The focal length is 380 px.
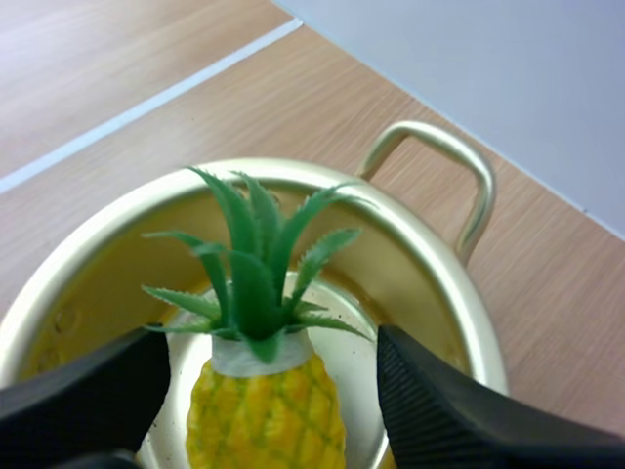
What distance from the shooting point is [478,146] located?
0.25 m

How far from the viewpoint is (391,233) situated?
5.46 inches

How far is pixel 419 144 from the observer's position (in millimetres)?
255

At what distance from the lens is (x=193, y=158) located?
0.832 feet

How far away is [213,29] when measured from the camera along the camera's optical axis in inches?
12.73

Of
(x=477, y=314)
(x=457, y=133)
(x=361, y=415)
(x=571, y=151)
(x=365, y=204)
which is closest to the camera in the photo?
(x=477, y=314)

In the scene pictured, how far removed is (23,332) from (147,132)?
17.7 cm

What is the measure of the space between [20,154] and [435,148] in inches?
11.10

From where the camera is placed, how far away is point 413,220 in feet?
0.45

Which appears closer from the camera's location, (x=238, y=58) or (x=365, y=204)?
(x=365, y=204)

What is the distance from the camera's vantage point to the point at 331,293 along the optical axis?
20.1 centimetres

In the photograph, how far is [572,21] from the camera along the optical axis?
20.1cm

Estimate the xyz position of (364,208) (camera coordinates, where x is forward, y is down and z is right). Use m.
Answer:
(0.140, -0.011, 0.018)

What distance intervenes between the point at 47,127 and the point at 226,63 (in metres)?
0.14

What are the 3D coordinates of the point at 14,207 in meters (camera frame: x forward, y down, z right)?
(0.237, -0.019, -0.190)

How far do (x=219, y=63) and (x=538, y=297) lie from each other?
10.96 inches

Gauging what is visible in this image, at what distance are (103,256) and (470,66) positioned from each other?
24.0 centimetres

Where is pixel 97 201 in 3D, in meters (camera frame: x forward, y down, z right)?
(0.238, -0.023, -0.138)

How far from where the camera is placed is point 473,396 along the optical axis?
7.0cm

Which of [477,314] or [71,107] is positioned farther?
[71,107]

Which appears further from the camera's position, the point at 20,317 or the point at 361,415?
the point at 361,415

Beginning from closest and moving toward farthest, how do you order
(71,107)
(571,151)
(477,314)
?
(477,314) < (571,151) < (71,107)

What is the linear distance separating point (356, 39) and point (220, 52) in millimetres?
112
